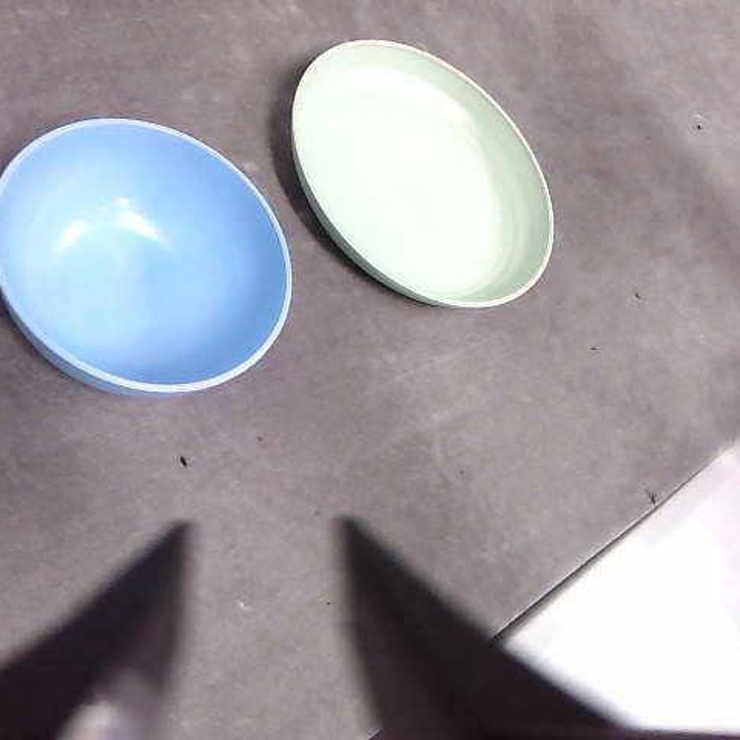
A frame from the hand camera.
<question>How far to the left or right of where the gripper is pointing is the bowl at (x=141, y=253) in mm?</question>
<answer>Left: 66mm</answer>
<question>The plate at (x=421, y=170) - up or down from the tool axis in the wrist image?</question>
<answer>Up</answer>
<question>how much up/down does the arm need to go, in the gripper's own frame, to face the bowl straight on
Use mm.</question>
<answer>Up: 2mm</answer>
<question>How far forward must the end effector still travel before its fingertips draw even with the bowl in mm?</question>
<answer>251mm</answer>
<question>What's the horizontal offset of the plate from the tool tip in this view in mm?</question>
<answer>Right: 105mm</answer>
